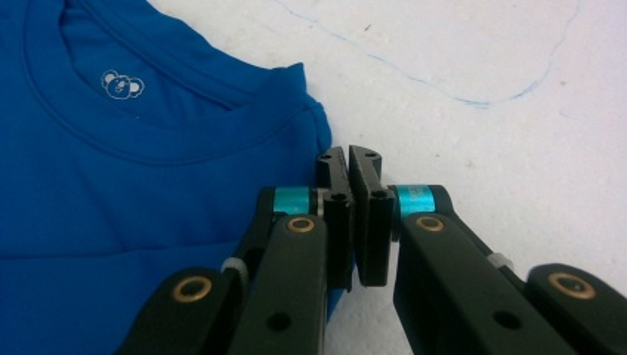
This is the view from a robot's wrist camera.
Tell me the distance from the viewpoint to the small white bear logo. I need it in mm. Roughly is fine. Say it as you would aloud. one hundred twenty-five millimetres
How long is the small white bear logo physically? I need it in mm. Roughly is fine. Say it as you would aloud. seventeen millimetres
